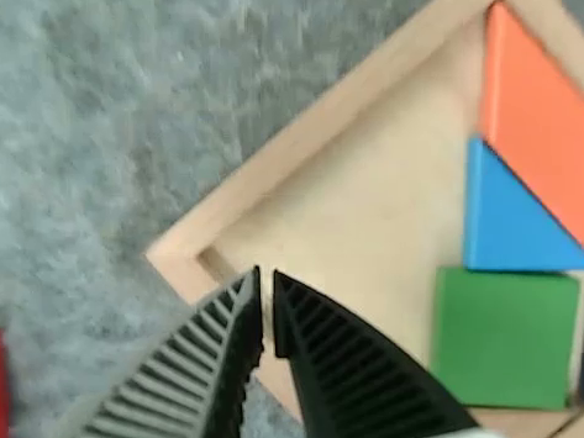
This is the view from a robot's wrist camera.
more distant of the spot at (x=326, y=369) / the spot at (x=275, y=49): the spot at (x=275, y=49)
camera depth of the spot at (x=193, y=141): 6.0 in
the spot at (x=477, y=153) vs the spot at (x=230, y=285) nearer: the spot at (x=230, y=285)
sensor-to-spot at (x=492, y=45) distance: 5.5 in
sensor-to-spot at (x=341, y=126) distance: 5.8 in
